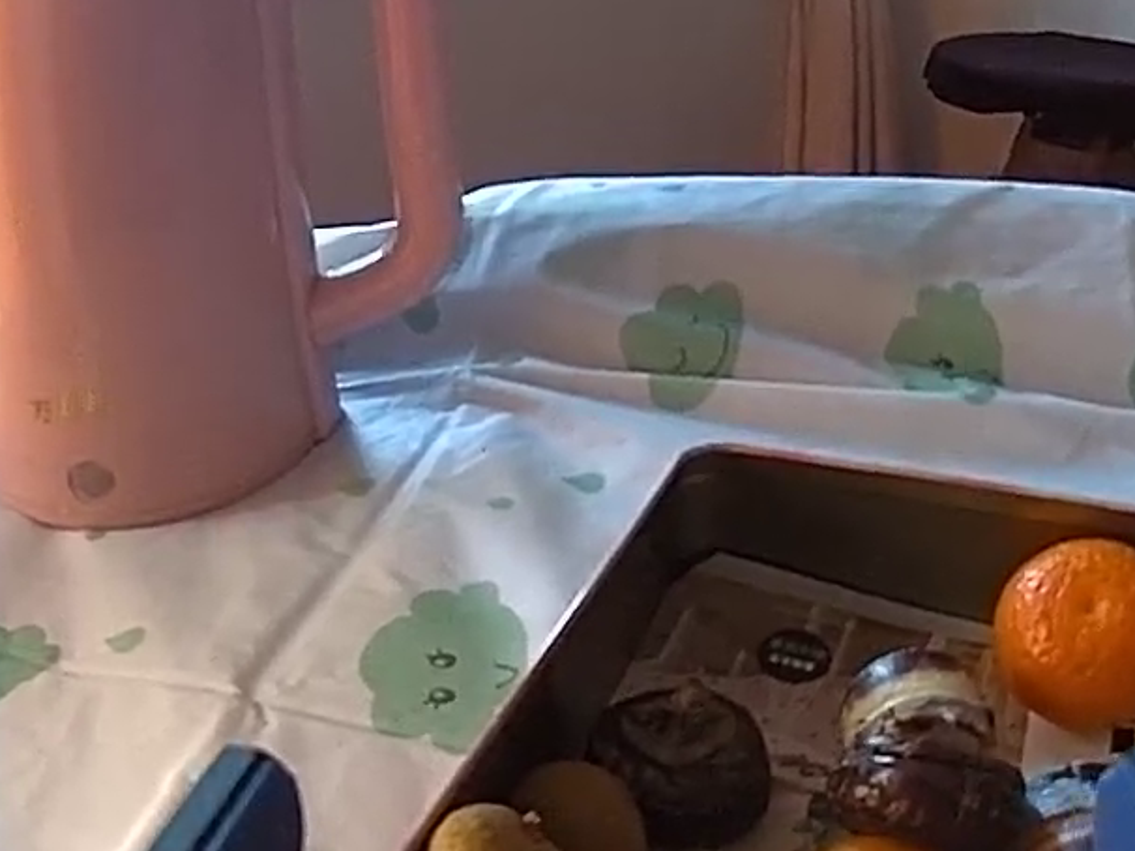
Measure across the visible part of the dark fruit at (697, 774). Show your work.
Physical size ~ 3.7 cm
Endpoints: (639, 694), (742, 834)
Size in the image = sqrt((742 - 639)**2 + (834 - 694)**2) = 174 px
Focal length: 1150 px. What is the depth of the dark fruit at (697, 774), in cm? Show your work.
Depth = focal length * physical size / size in the image = 1150 * 3.7 / 174 = 24.5 cm
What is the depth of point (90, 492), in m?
0.342
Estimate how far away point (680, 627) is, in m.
0.296
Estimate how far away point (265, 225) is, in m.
0.354
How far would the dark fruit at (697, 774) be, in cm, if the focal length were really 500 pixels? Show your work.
Depth = focal length * physical size / size in the image = 500 * 3.7 / 174 = 10.6 cm
